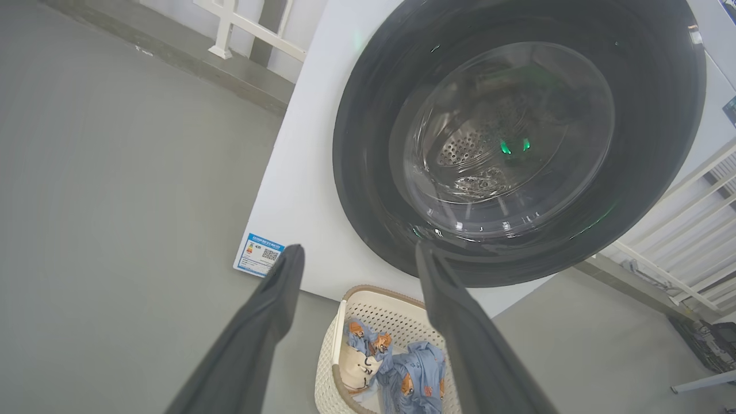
Prompt: Who is nearer to the camera, point (x=150, y=191) or point (x=383, y=106)?
Options: point (x=150, y=191) | point (x=383, y=106)
Response: point (x=383, y=106)

Prompt: If you measured straight from point (x=150, y=191) to point (x=363, y=249) with a ruler, what would you get?
Options: 48.4 cm | 25.4 cm
Response: 48.4 cm

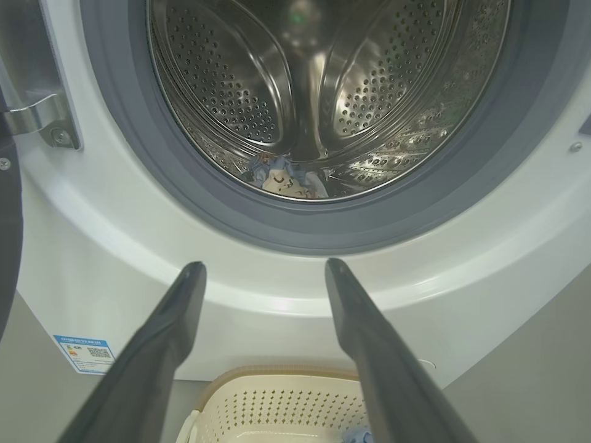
Prompt: Who is nearer to the camera, point (x=237, y=218) or point (x=117, y=343)?
Options: point (x=117, y=343) | point (x=237, y=218)
Response: point (x=237, y=218)

Prompt: If you measured straight from point (x=445, y=266) to point (x=287, y=360) with a ruler, what would you get?
Options: 33.6 cm | 22.4 cm | 50.4 cm | 75.5 cm
Response: 22.4 cm

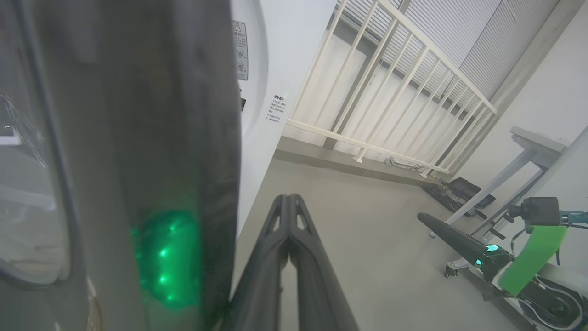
Prompt: Who is nearer to the camera, point (x=395, y=130) or point (x=445, y=314)?
Options: point (x=395, y=130) | point (x=445, y=314)
Response: point (x=445, y=314)

Prompt: If you measured straight from point (x=395, y=130) to point (x=321, y=114) with a ruler, what would you get?
Options: 66.6 cm | 46.4 cm
Response: 66.6 cm

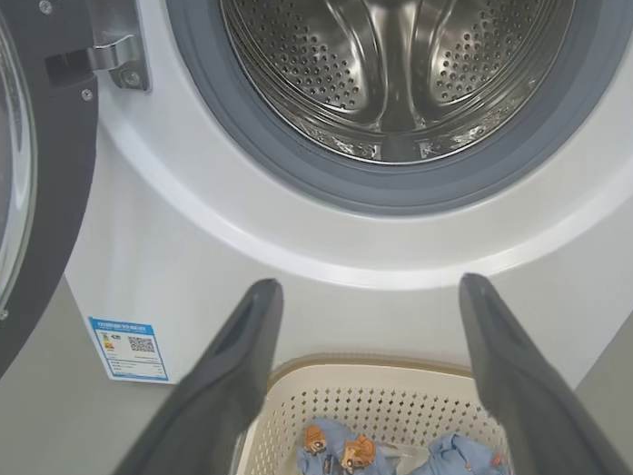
Prompt: Who is nearer to the camera, point (x=162, y=21) or point (x=146, y=209)?
Options: point (x=146, y=209) | point (x=162, y=21)
Response: point (x=162, y=21)

Prompt: If you measured straight from point (x=218, y=311) to point (x=146, y=209) with a ruler, what would you get?
Options: 54.1 cm | 6.7 cm | 13.4 cm | 26.9 cm
Response: 13.4 cm

